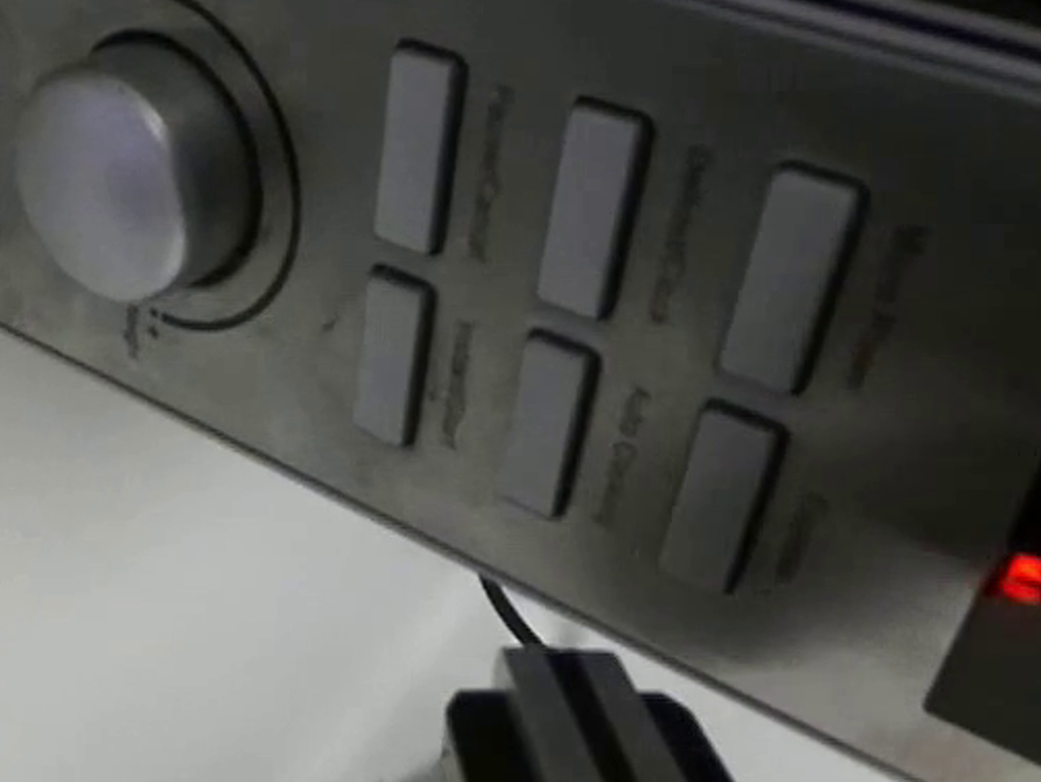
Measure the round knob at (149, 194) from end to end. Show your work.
Physical size ≈ 2.9 cm
Endpoints: (77, 65), (197, 281)
Size in the image = √((197 − 77)² + (281 − 65)²) = 247 px
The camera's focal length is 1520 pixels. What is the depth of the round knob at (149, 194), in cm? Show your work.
Depth = focal length × physical size / size in the image = 1520 × 2.9 / 247 = 17.8 cm
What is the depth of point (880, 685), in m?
0.165
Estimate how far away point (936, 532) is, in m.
0.152
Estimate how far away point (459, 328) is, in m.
0.178
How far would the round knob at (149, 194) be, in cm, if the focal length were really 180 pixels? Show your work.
Depth = focal length × physical size / size in the image = 180 × 2.9 / 247 = 2.1 cm
